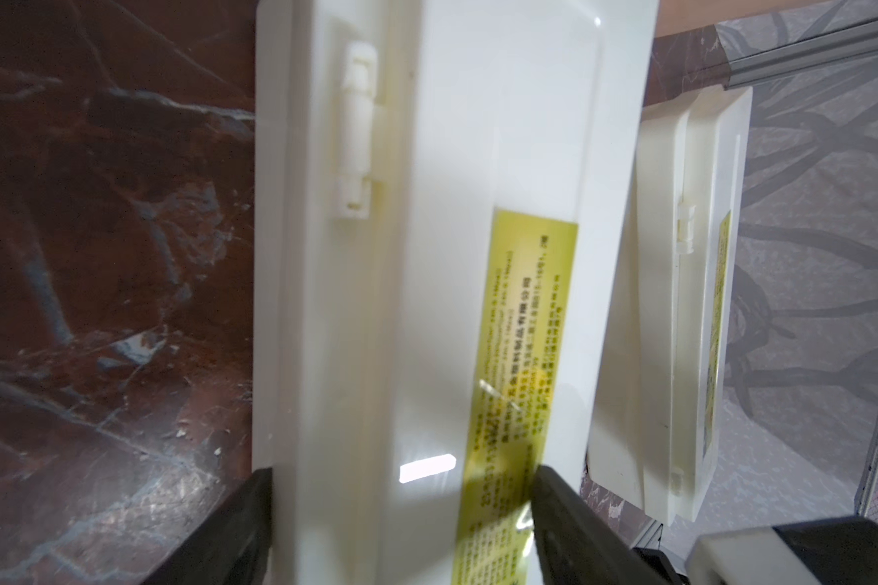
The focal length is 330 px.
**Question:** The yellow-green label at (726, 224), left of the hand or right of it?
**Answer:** right

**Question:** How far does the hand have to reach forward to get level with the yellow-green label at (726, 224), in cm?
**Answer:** about 15.8 centimeters

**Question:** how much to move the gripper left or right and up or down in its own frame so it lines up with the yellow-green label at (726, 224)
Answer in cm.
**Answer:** right by 21.9 centimeters, up by 2.7 centimeters

